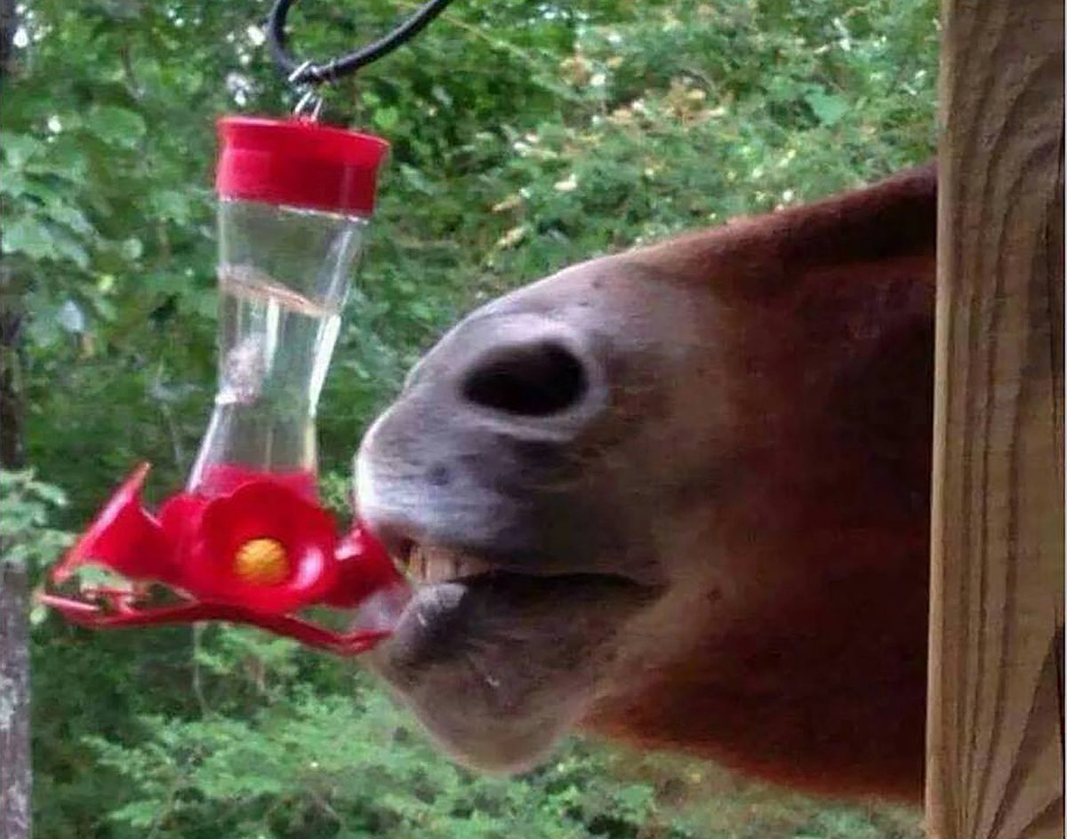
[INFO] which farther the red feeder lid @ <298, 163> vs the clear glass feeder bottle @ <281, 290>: clear glass feeder bottle
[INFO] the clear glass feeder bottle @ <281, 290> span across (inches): 2.1
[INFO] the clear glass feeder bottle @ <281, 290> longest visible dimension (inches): 6.3
